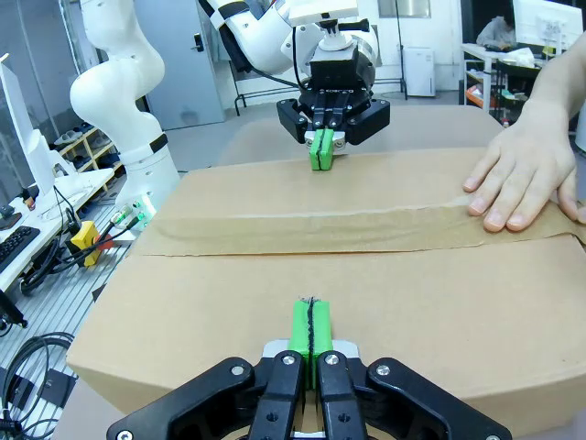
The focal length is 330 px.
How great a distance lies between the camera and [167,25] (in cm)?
307.9

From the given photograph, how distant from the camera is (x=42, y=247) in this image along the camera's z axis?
69.9 centimetres

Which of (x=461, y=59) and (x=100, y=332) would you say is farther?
(x=461, y=59)

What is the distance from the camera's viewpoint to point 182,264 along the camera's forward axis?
0.704 feet

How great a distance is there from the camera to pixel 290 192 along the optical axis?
0.922 ft

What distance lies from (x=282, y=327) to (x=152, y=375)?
0.072 m

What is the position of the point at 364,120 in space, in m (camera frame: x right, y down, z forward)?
(0.070, -0.106, 0.312)

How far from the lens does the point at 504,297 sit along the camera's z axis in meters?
0.147

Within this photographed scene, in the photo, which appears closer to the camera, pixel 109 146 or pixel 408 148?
pixel 408 148

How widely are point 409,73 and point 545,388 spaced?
13.149 ft

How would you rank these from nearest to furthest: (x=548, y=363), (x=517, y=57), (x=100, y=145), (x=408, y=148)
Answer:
(x=548, y=363) → (x=408, y=148) → (x=517, y=57) → (x=100, y=145)

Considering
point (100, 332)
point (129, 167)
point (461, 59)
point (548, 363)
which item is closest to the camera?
point (548, 363)

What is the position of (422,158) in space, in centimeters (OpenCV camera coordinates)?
(12.3, -6.7, 29.8)

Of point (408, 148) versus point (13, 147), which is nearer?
point (408, 148)

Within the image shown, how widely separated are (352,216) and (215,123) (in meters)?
3.945

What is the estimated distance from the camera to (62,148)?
2391 mm

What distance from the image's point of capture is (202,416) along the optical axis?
8.5 cm

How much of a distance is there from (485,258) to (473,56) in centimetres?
370.1

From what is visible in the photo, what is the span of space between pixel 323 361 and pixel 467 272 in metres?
0.110

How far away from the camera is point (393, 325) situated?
5.91 inches

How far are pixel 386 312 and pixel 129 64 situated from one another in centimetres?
65.9

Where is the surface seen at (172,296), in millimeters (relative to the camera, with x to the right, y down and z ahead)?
(-74, 42, 191)

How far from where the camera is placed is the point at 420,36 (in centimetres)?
334.3
